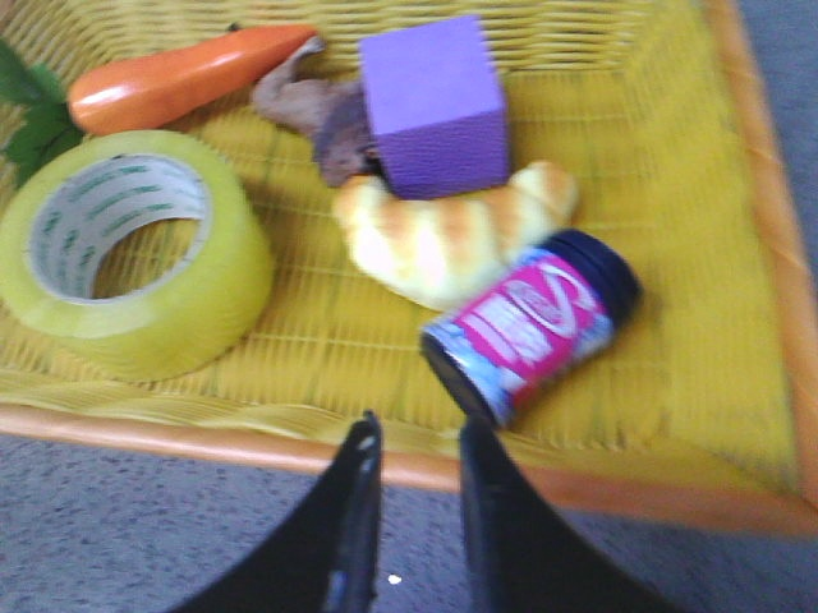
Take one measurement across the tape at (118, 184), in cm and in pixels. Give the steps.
Real span ~ 12.3 cm
Edge pixels: (72, 150), (189, 369)
Span in the image = sqrt((189 - 72)**2 + (369 - 150)**2) = 248 px
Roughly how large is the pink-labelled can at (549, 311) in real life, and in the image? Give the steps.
Real span ~ 8.4 cm
Edge pixels: (448, 389), (620, 258)
Span in the image = sqrt((620 - 448)**2 + (389 - 258)**2) = 216 px
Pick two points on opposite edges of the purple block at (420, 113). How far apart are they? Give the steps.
Real span ~ 6.0 cm
Edge pixels: (371, 124), (502, 96)
Span in the image = sqrt((502 - 371)**2 + (124 - 96)**2) = 134 px
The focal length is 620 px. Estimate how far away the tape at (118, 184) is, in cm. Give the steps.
Distance from the camera = focal length * real span / span in the image = 620 * 12.3 / 248 = 30.8 cm
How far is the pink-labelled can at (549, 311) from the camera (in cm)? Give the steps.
Distance from the camera = focal length * real span / span in the image = 620 * 8.4 / 216 = 24.1 cm
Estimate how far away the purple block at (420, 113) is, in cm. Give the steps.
Distance from the camera = focal length * real span / span in the image = 620 * 6.0 / 134 = 27.8 cm
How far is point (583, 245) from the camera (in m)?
0.25
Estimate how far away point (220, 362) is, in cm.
29.5
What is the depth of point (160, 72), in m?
0.34
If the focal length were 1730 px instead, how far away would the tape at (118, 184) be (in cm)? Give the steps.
Distance from the camera = focal length * real span / span in the image = 1730 * 12.3 / 248 = 85.8 cm
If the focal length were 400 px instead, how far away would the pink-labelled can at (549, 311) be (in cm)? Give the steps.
Distance from the camera = focal length * real span / span in the image = 400 * 8.4 / 216 = 15.6 cm
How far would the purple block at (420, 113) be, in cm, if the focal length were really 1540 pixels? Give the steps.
Distance from the camera = focal length * real span / span in the image = 1540 * 6.0 / 134 = 69.0 cm
